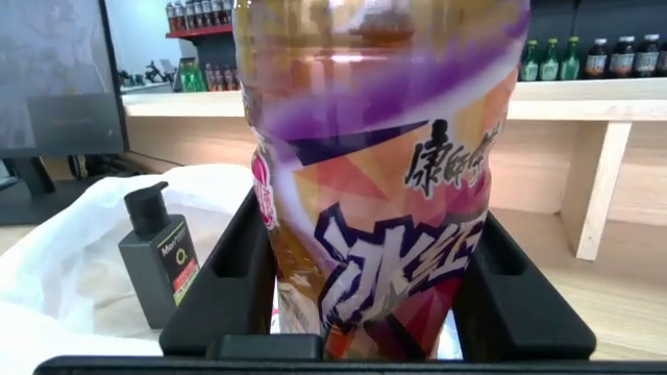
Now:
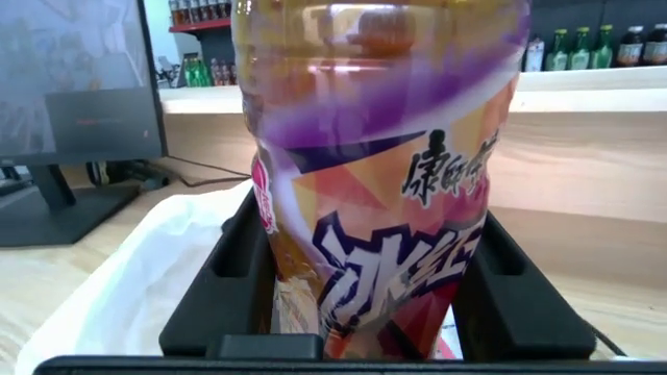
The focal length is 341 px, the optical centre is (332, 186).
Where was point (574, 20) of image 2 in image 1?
[547, 31]
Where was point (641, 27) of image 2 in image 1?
[605, 39]
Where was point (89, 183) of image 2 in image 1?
[70, 176]
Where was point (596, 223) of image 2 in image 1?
hidden
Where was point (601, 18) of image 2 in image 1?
[572, 29]
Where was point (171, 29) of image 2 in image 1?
[168, 35]
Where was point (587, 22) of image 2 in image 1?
[559, 33]
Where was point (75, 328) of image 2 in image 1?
[12, 265]
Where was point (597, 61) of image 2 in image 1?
[565, 71]
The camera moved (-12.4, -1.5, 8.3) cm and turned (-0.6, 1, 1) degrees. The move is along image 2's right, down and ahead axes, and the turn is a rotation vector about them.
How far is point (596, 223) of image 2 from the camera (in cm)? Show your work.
Match in image 1: hidden, so can't triangulate
Estimated depth: about 41.7 cm
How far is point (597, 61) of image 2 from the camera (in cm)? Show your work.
Match in image 1: (565, 71)
Lens distortion: small
Without the rotation = (565, 71) rotated by (0.6, -1, -1) degrees = (555, 64)
Disparity in x = 555 - 597 = -42 px
Pixels from centre = 555 - 332 = 223 px
Depth = (focal length * move right - pixels from centre * move ahead) / disparity = (341 * (-12.4) - 223 * 8.3) / (-42) = (-4228.4 - 1850.9) / (-42) = -6079.3 / (-42) = 144.7 cm
